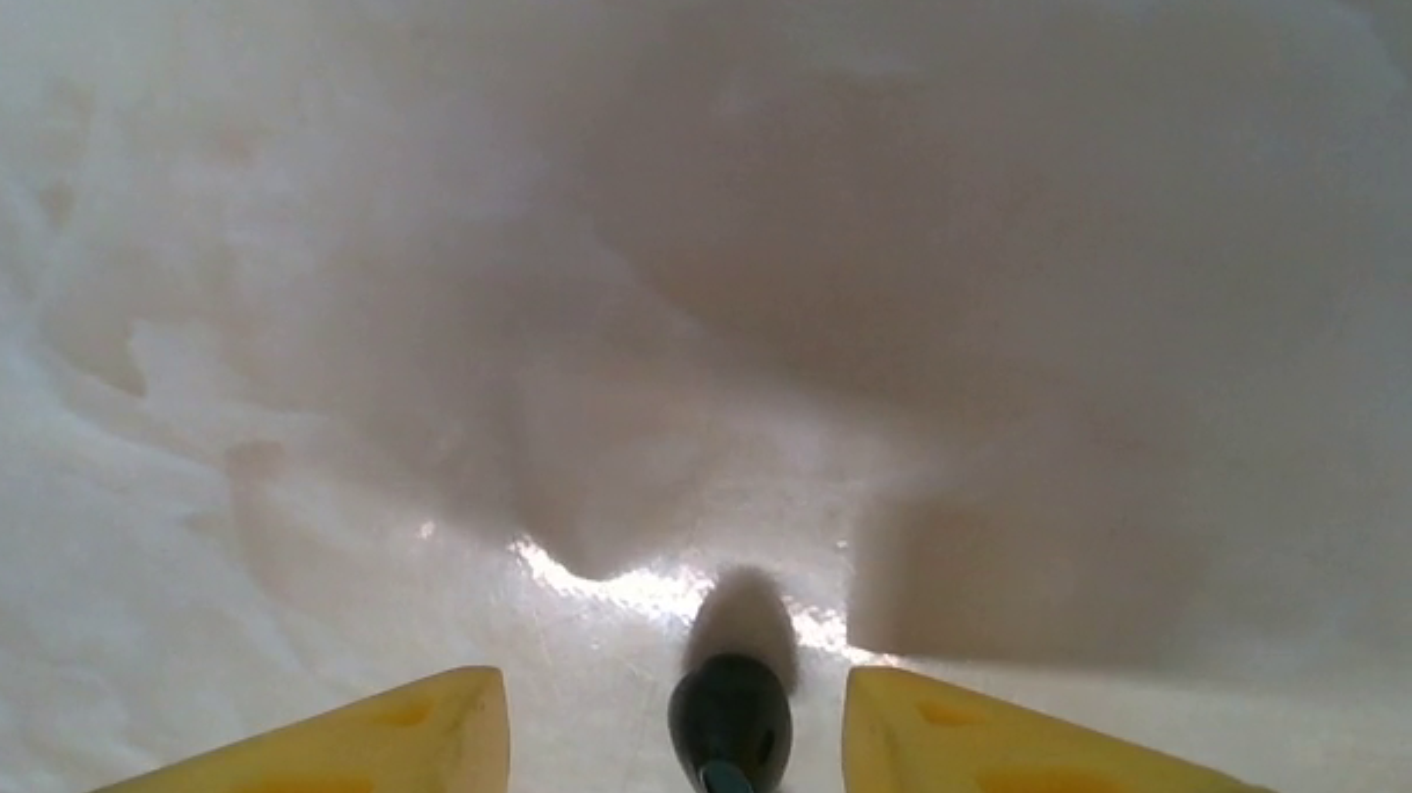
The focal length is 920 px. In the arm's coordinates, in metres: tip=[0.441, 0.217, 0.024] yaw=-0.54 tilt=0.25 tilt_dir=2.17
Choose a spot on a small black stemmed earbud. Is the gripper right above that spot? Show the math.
Small black stemmed earbud: pixel (731, 729)
Where the gripper would land: (686, 679)
Gap right in the picture ≈ 0.005 m
Gap up in the picture ≈ -0.003 m
Picture right, in the arm's axes = (cos(yaw), sin(yaw)) = (cos(-0.54), sin(-0.54)) = (0.858, -0.514)
Picture up, in the arm's axes = (-sin(yaw), cos(yaw)) = (0.514, 0.858)
Move = gap right · picture right + gap up · picture up = 0.005 · (0.858, -0.514) + (-0.003) · (0.514, 0.858) = (0.003, -0.005) m
New position = tip + move = (0.441, 0.217) + (0.003, -0.005) = (0.444, 0.212) m
Length of the move = √(0.003² + (-0.005)²) = 0.006 m
Lined up (within 0.02 m)? 0.006 < 0.02, so yes
